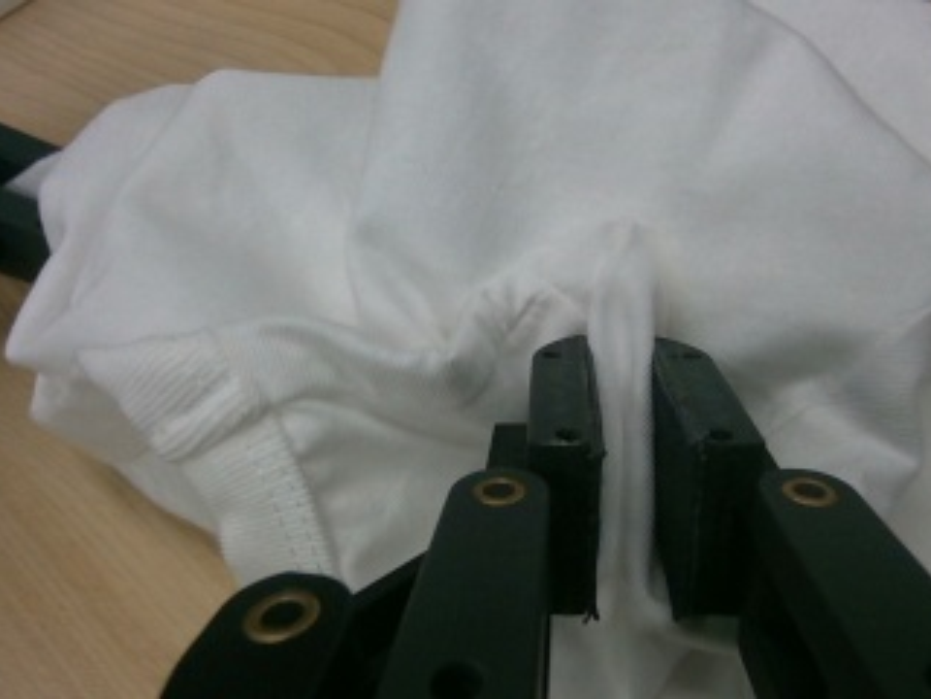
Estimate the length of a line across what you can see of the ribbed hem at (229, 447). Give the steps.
Real size ≈ 1.7 cm
Edges: (187, 479), (274, 415)
Apparent size = √((274 − 187)² + (479 − 415)²) = 108 px
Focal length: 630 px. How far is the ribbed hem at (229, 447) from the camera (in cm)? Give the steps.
Depth = focal length × real size / apparent size = 630 × 1.7 / 108 = 9.9 cm
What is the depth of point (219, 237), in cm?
11.6
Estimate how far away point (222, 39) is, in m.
0.236
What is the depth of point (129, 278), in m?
0.105
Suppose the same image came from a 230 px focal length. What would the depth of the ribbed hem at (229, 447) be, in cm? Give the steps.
Depth = focal length × real size / apparent size = 230 × 1.7 / 108 = 3.6 cm
